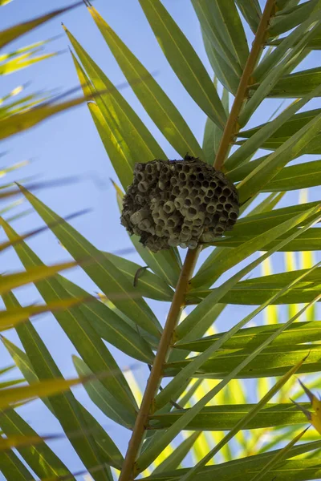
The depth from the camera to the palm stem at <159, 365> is 53.3 centimeters.
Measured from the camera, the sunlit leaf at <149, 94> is 58.2 centimeters away.
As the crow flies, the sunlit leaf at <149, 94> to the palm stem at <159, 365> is 17.0 centimeters.
